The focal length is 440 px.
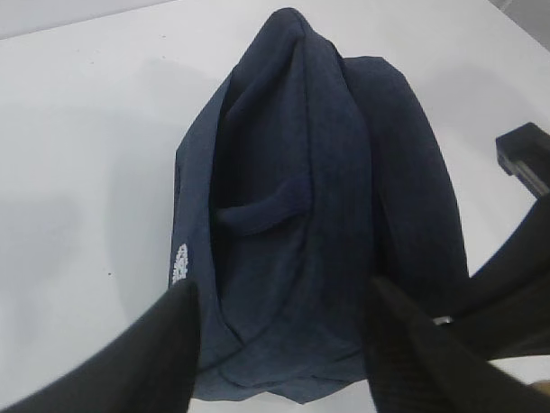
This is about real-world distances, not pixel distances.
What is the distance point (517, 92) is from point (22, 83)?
607 mm

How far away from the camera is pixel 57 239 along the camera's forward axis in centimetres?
37.0

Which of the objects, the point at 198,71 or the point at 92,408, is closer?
the point at 92,408

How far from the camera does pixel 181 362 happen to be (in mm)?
101

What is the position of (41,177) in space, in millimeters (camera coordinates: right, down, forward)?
(-206, -26, 395)

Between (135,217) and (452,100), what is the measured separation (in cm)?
41.9

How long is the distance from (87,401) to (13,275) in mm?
331

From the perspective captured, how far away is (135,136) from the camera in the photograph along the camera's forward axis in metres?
0.438

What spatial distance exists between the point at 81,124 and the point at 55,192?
79mm

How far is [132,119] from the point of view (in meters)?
0.447

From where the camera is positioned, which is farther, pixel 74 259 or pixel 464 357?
pixel 74 259

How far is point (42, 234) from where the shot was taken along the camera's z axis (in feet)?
1.211

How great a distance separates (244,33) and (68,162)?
0.892ft

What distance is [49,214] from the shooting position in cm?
37.9

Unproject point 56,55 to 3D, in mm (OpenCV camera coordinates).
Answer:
(-231, -160, 468)

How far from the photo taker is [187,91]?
48.2 cm

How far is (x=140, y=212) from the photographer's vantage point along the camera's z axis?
0.398 meters

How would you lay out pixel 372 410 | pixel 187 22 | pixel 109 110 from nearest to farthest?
1. pixel 372 410
2. pixel 109 110
3. pixel 187 22

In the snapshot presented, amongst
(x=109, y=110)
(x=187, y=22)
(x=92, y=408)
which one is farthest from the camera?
(x=187, y=22)

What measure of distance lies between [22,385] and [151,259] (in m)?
0.125

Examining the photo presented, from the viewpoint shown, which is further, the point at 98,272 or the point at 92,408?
the point at 98,272

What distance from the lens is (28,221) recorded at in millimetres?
372

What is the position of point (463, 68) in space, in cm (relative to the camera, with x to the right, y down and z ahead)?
(26.0, -19.1, 61.0)
